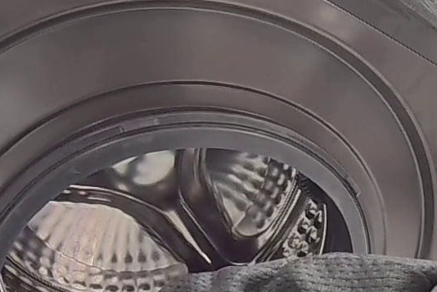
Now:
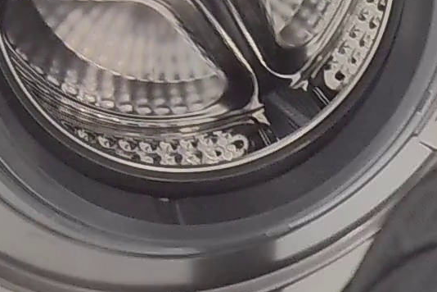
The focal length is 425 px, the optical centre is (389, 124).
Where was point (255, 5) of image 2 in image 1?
[213, 206]
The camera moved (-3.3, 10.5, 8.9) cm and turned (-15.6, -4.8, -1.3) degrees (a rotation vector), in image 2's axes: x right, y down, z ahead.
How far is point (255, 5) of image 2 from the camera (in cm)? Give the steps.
Match in image 1: (213, 206)
Lens distortion: too large to triangulate
Depth by eye: about 51.9 cm
